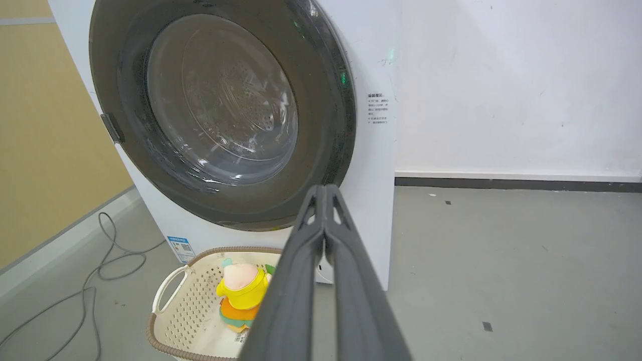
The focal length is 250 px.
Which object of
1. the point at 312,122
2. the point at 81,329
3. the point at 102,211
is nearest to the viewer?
the point at 312,122

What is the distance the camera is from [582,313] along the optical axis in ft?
1.67

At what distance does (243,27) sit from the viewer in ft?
1.15

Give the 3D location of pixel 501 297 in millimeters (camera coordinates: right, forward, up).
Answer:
(431, 568, -279)

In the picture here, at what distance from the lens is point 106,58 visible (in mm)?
399

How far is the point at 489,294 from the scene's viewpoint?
580mm

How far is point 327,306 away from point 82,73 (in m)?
0.71

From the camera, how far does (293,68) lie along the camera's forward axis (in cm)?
35.0

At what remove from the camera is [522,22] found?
2.109 ft

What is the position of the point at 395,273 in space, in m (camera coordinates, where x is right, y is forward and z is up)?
(0.203, 0.660, -0.252)

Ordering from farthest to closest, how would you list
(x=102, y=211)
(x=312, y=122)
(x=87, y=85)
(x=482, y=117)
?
(x=102, y=211), (x=482, y=117), (x=87, y=85), (x=312, y=122)

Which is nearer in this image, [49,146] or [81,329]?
[81,329]

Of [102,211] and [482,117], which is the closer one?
[482,117]

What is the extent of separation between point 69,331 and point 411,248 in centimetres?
96.0

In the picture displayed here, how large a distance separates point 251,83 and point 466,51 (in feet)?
2.13

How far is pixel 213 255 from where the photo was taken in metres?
0.59

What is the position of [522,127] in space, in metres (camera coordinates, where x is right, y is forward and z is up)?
(0.657, 0.776, 0.173)

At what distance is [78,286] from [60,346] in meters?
0.22

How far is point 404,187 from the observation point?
3.284 ft

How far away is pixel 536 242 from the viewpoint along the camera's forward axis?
0.69m

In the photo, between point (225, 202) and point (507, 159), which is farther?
point (507, 159)

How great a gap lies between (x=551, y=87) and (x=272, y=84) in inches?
32.78

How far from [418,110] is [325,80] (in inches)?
23.42
